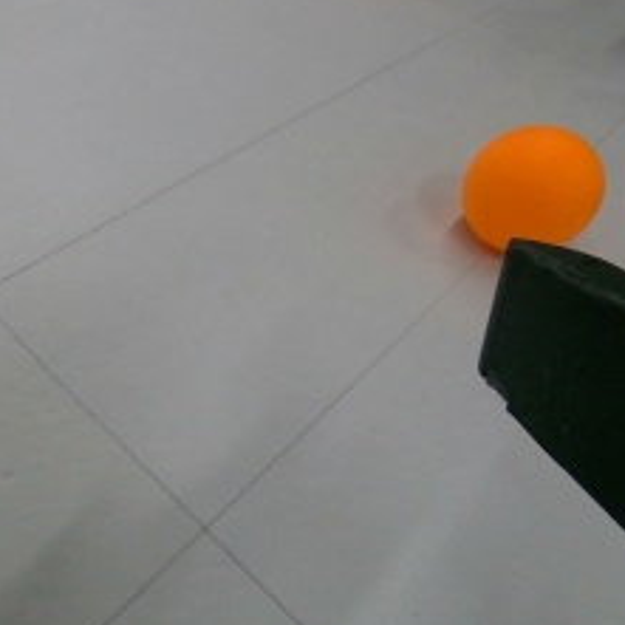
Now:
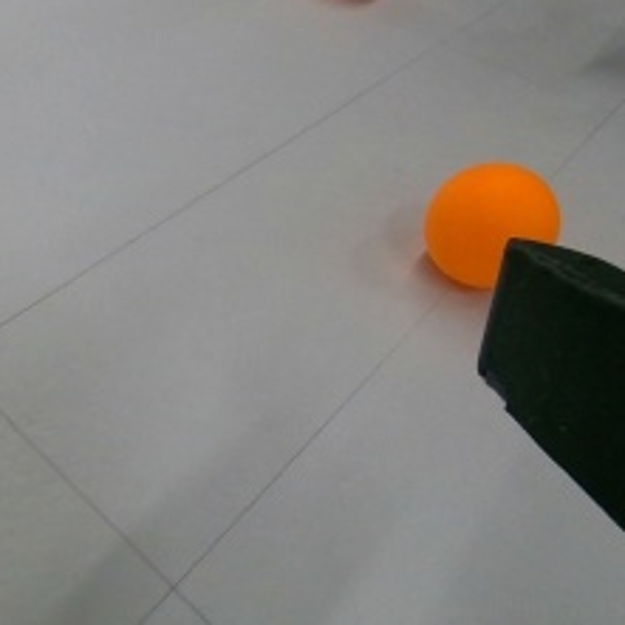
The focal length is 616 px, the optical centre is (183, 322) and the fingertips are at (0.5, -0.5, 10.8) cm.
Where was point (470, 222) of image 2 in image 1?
[512, 186]
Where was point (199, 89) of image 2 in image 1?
[226, 52]
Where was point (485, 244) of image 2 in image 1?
[526, 209]
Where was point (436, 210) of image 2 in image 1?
[476, 174]
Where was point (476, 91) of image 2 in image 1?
[509, 68]
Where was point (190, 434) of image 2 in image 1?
[221, 380]
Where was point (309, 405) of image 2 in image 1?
[342, 359]
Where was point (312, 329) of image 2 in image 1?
[345, 286]
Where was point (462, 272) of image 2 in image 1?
[500, 238]
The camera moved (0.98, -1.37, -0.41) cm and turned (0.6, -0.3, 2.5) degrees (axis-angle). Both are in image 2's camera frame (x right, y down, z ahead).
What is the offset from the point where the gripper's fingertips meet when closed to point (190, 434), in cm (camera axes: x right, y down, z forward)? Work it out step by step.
Same point in image 1: (221, 380)
Lens distortion: small
Corrected for the turn = (221, 380) rotated by (-0.6, 0.3, -2.5) degrees = (227, 385)
Parallax in y = 385 − 434 = -49 px
Pixels from centre = 385 − 322 = 63 px
Depth = (focal length × move down − pixels from centre × move ahead) ÷ parallax = (616 × (-1.37) − 63 × (-0.41)) ÷ (-49) = (-843.92 − (-25.83)) ÷ (-49) = -818.09 ÷ (-49) = 16.7 cm
Right of the camera = (x − centre x) × depth ÷ focal length = (190 − 183) × 16.7 ÷ 616 = 0.2 cm
Down from the camera = (y − centre y) × depth ÷ focal length = (434 − 322) × 16.7 ÷ 616 = 3.0 cm
From the fingertips = (right, down, depth) − fingertips = (0.2, 3.0, 16.7) − (0.5, -0.5, 10.8) = (-0.3, 3.5, 5.9) cm
Between the fingers? no
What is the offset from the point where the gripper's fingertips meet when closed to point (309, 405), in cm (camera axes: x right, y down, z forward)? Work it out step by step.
Same point in image 1: (342, 359)
Lens distortion: small
Corrected for the turn = (342, 359) rotated by (-0.6, 0.3, -2.5) degrees = (347, 358)
Parallax in y = 358 − 405 = -47 px
Pixels from centre = 358 − 322 = 36 px
Depth = (focal length × move down − pixels from centre × move ahead) ÷ parallax = (616 × (-1.37) − 36 × (-0.41)) ÷ (-47) = (-843.92 − (-14.76)) ÷ (-47) = -829.16 ÷ (-47) = 17.6 cm
Right of the camera = (x − centre x) × depth ÷ focal length = (309 − 183) × 17.6 ÷ 616 = 3.6 cm
Down from the camera = (y − centre y) × depth ÷ focal length = (405 − 322) × 17.6 ÷ 616 = 2.4 cm
From the fingertips = (right, down, depth) − fingertips = (3.6, 2.4, 17.6) − (0.5, -0.5, 10.8) = (3.1, 2.9, 6.8) cm
Between the fingers? no
